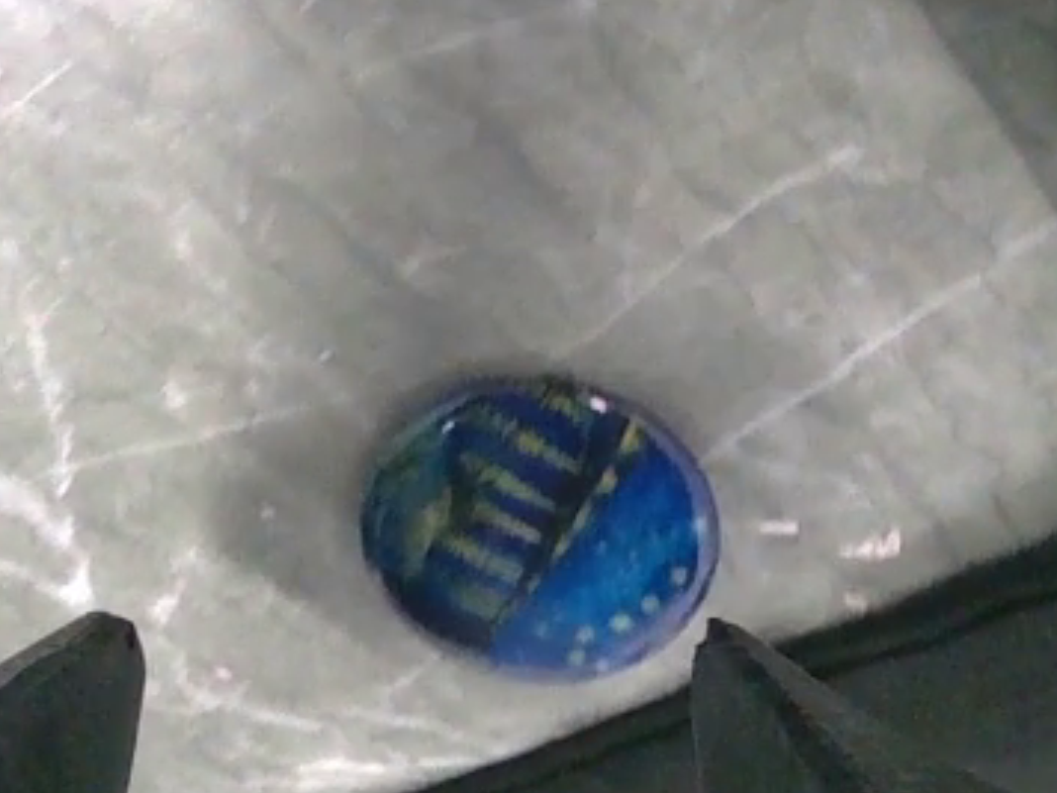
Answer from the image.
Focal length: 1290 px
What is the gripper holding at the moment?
Nothing, its jaws are open

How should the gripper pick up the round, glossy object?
Grip it gently by its opposite edges so the smooth, shiny top doesn't slip or get scratched.

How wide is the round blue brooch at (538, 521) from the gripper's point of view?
About 4.4 centimeters.

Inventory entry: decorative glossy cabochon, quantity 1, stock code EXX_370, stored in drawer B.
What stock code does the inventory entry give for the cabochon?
The stock code given is EXX_370.

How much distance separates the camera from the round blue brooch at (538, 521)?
About 15.4 centimeters.

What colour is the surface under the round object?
Grey with whitish streaks

